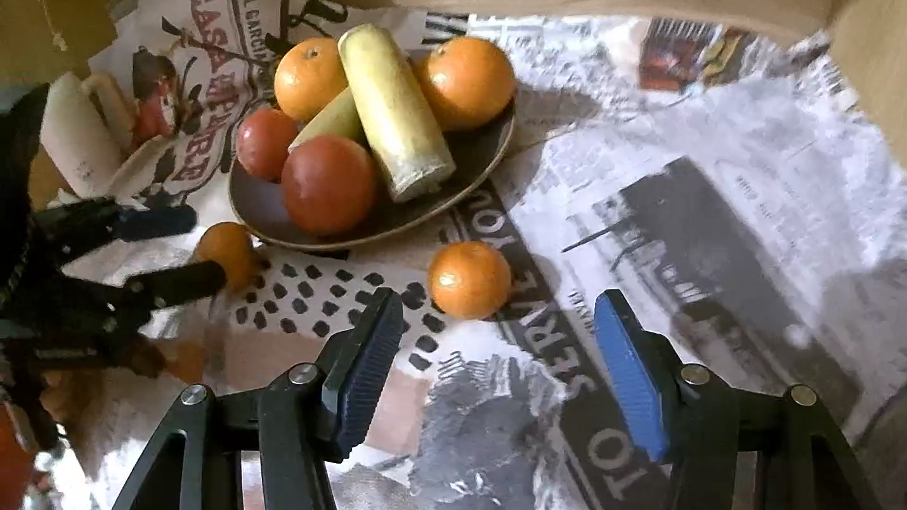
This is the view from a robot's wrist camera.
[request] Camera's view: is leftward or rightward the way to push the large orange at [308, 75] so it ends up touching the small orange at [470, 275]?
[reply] rightward
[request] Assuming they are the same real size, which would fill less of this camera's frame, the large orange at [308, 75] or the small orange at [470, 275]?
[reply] the large orange
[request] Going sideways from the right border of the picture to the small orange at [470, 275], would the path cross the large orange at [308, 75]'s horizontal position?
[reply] no
